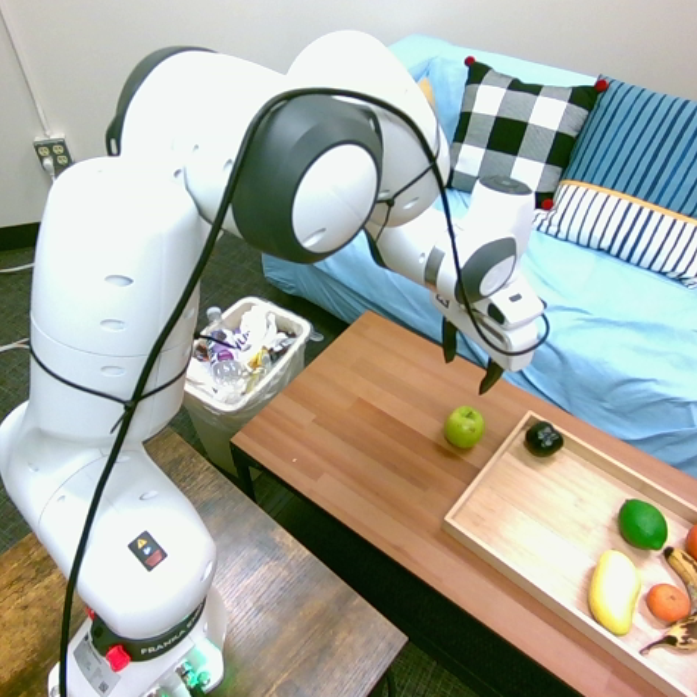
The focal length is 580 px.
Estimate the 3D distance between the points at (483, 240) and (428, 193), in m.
0.20
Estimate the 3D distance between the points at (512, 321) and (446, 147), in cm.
33.0
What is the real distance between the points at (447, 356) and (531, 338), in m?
0.19
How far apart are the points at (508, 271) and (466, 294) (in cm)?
6.9
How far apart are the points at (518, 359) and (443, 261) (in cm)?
21.0
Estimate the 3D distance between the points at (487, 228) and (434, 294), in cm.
24.4
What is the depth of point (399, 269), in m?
0.77
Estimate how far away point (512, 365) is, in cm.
82.0
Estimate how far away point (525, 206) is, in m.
0.72
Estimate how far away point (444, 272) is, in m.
0.71
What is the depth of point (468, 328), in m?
0.89
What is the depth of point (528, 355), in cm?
82.1
